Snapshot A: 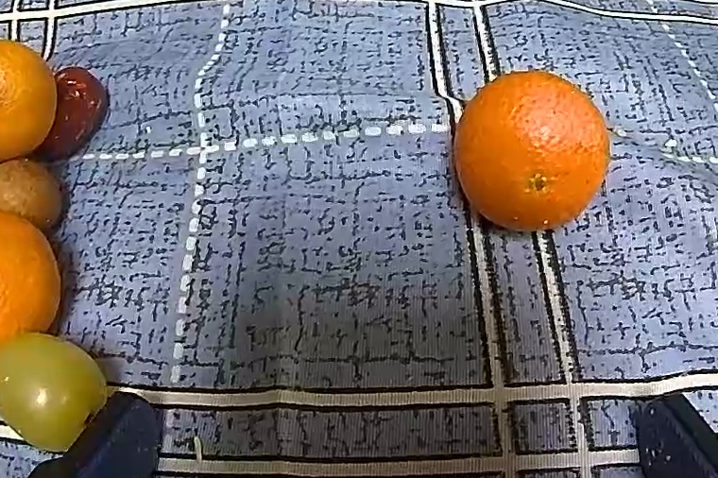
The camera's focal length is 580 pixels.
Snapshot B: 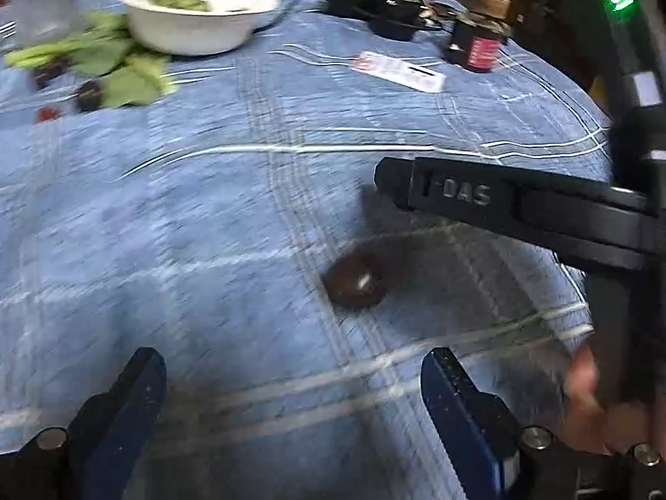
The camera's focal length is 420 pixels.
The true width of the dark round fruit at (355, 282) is 2.7 centimeters.
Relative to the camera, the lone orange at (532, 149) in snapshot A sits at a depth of 11.5 centimeters.
